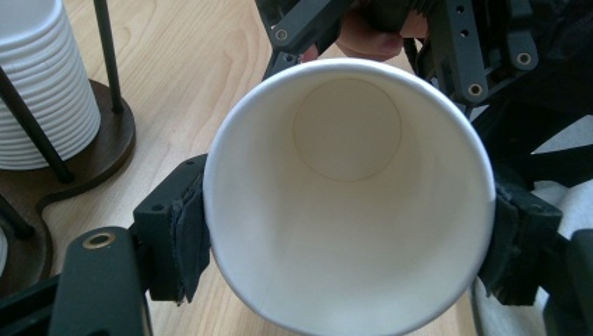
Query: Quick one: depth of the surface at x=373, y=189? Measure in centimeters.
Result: 13 centimeters, roughly.
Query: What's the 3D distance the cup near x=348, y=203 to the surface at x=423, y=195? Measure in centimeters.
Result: Around 4 centimeters.
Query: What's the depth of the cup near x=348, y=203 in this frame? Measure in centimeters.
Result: 13 centimeters or so.
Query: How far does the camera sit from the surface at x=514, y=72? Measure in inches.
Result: It's roughly 5 inches from the lens.
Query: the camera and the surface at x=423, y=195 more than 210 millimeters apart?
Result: No.
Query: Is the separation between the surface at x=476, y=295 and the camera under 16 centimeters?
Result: No.
